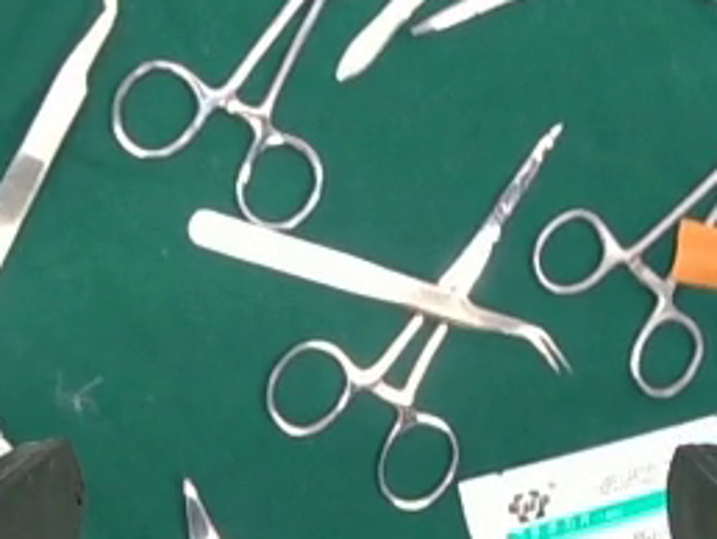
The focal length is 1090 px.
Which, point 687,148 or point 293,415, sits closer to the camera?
point 293,415

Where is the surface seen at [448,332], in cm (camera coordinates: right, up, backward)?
(2.8, -1.9, -33.3)

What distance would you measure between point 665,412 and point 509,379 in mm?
56

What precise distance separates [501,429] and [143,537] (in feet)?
0.37

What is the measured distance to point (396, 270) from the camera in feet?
1.08

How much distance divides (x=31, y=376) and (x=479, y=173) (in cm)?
14.5

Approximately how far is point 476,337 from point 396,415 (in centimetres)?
3.5

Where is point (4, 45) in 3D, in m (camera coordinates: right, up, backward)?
(-0.096, 0.061, -0.306)

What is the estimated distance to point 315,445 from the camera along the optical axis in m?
0.32

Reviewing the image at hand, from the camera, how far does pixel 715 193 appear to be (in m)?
0.36

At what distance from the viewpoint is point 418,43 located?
335 mm

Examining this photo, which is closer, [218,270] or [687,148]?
[218,270]

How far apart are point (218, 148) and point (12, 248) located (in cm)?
6.4

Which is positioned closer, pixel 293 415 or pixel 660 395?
pixel 293 415

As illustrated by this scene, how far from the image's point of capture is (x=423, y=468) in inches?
12.98

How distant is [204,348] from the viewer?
31.5 cm

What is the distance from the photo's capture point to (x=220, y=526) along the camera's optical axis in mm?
314

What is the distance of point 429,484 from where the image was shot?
1.082 ft

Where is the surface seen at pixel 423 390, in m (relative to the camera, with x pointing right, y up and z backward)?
(0.020, -0.037, -0.331)

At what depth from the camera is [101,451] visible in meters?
0.31

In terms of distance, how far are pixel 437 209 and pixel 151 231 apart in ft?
0.28
